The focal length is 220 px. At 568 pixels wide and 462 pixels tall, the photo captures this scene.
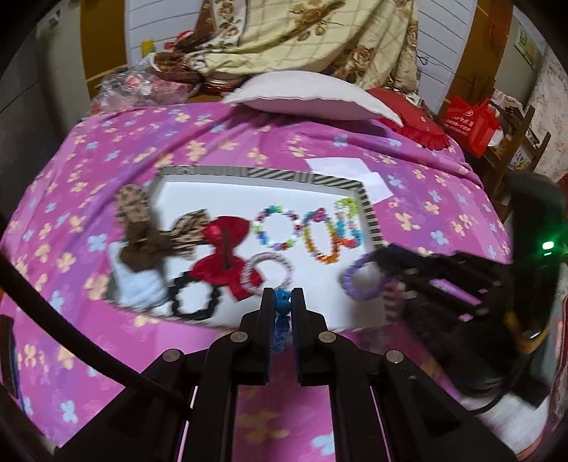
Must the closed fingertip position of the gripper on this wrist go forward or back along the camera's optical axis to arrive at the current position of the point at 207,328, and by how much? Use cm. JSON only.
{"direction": "forward", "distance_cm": 8.5}

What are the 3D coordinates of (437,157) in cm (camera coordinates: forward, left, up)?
(46.2, -42.1, 22.3)

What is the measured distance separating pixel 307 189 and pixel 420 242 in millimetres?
217

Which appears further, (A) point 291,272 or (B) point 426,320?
(A) point 291,272

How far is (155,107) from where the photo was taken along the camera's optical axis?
530mm

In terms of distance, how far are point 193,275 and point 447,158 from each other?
2.238ft

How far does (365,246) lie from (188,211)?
263 millimetres

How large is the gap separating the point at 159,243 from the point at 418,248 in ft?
1.246

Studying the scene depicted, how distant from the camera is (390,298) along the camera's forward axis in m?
0.223

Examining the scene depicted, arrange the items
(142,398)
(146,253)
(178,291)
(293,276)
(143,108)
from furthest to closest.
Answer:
(143,108), (293,276), (178,291), (146,253), (142,398)

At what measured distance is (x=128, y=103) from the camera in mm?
520

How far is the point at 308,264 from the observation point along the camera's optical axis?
0.901ft

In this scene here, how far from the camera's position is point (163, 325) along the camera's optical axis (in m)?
0.208

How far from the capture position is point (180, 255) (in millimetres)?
258

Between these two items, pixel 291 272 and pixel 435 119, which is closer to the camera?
pixel 291 272

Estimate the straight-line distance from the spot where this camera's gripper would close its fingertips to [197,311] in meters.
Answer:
0.135

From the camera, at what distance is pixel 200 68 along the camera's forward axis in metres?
0.569

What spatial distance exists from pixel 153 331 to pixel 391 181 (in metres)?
0.486

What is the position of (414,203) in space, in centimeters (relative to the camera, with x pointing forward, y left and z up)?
(38.4, -26.5, 7.2)

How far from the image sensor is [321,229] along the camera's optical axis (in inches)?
12.17

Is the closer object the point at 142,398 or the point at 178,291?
the point at 142,398

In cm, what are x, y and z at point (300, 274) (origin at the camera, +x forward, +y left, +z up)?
(26.6, -1.9, -4.4)

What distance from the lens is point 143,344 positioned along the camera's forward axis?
0.190 m

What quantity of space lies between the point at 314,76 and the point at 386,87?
0.612m

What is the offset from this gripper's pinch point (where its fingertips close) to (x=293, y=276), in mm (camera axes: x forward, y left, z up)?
(133, -11, -11)

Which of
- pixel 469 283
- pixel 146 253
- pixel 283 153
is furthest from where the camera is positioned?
pixel 283 153

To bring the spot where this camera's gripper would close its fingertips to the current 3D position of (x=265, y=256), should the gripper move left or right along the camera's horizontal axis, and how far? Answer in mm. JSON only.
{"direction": "left", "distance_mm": 23}
